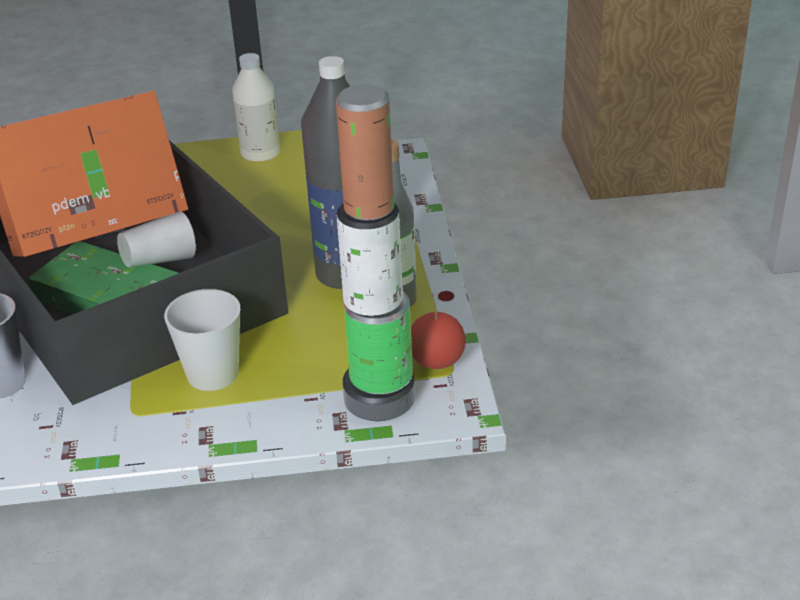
Please give distance of the can seen at (365, 151) from the cup seen at (157, 241). Answer in centimetres.
49 cm.
Work out how far the spot at pixel (395, 331) is from the spot at pixel (295, 152). Answer in centimetres.
66 cm.
If I drew a straight line from the spot at pixel (252, 306) to the spot at pixel (167, 282), how long would it be in centimetres?
13 cm.
Which one's further back, the cup seen at (157, 241) or the spot at pixel (643, 235)?
The spot at pixel (643, 235).
Distance of the spot at pixel (431, 323) from the lens in centimetres?
144 cm.
Distance between the spot at pixel (414, 299) and the spot at pixel (431, 323) please
Answer in centimetres.
14 cm.
From where this photo was taken, how far away is the can seen at (365, 151) in centimetres?
120 cm.
Checking: how far is the spot at pixel (414, 299) from my camera right now in centimetres?
158 cm.
